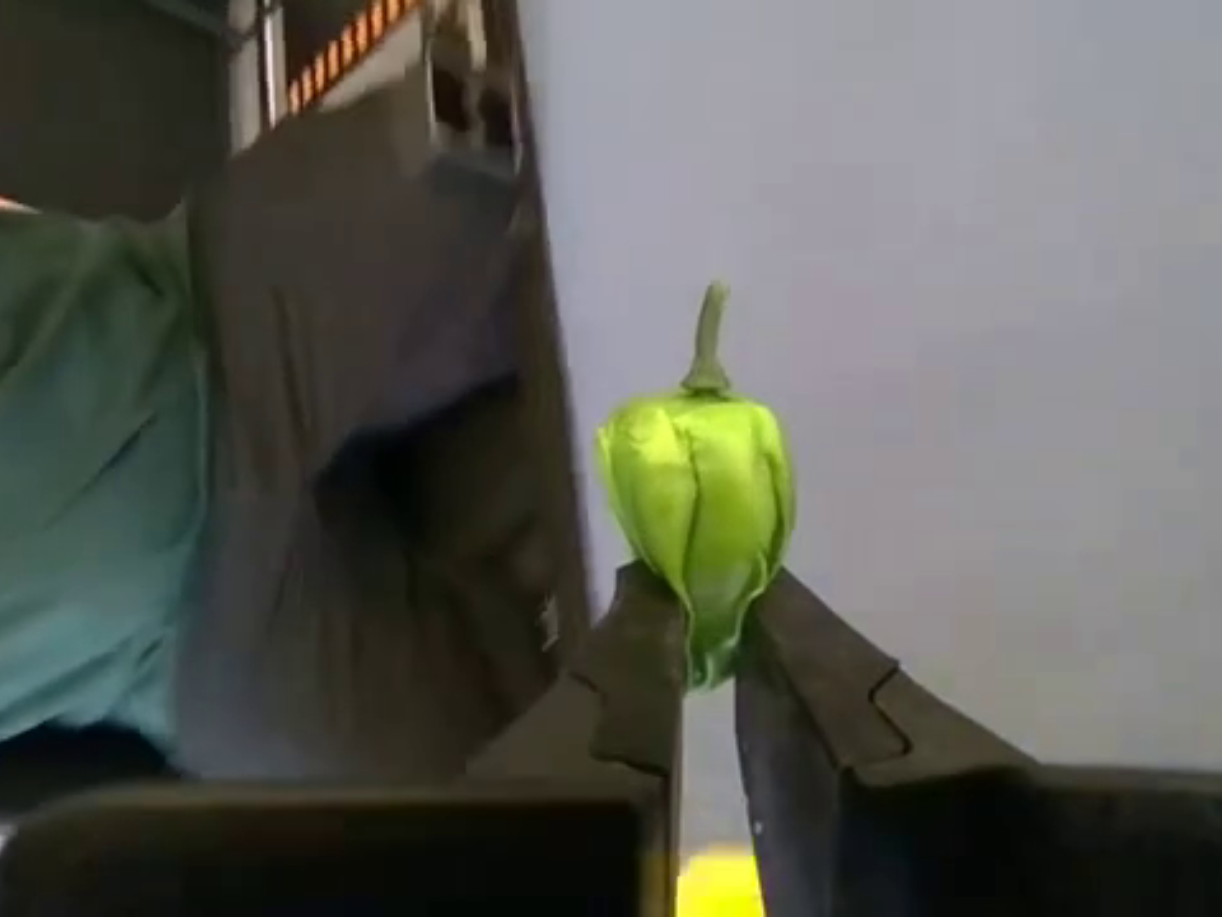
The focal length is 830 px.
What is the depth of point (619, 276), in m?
0.313
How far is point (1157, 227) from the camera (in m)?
0.201
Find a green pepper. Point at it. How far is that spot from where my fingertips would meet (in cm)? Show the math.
Where the fingertips would meet: at (708, 598), depth ~ 10.9 cm
Green pepper: at (693, 444), depth ~ 9.6 cm
Ahead = object depth - fingertip depth = 9.6 - 10.9 = -1.3 cm
Right of the fingertips ~ -0.3 cm
Down from the fingertips ~ -2.0 cm
Straight-line distance = sqrt(ahead**2 + right**2 + down**2) = sqrt((-1.3)**2 + (-0.3)**2 + (-2.0)**2) = 2.4 cm
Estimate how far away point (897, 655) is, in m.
0.233
